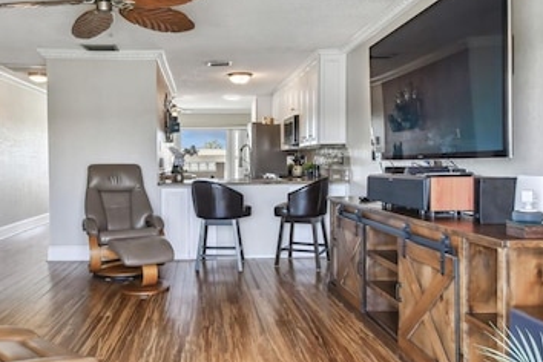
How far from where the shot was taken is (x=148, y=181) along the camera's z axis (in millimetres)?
4913

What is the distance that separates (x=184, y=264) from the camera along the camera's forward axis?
4.70 meters

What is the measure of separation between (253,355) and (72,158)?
338cm

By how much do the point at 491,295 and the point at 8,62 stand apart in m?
5.61

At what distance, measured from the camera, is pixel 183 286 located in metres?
3.88

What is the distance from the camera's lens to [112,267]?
4.01 meters

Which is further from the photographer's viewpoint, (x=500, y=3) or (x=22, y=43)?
(x=22, y=43)

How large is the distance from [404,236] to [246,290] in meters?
1.74

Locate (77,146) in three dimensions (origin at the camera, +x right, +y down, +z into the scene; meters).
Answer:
(-2.31, -0.41, 4.78)

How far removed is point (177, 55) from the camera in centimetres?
513

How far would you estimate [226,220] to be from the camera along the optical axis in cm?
436

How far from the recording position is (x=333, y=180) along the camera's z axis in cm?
516

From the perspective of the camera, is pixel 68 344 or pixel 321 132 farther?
pixel 321 132

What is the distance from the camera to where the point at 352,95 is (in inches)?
193

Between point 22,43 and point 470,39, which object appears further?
point 22,43

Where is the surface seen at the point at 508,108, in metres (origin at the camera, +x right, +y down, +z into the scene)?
(1.08, -0.35, 2.17)

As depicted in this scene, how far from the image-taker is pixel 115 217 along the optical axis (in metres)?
4.46

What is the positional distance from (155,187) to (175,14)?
8.67 feet

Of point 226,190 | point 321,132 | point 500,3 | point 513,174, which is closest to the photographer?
point 500,3

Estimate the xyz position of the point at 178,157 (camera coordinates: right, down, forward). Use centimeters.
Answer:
(-138, -35, 609)

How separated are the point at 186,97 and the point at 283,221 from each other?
4895mm

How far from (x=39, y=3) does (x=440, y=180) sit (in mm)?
2436

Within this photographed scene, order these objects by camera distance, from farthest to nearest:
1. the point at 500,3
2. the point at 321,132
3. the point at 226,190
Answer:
the point at 321,132
the point at 226,190
the point at 500,3
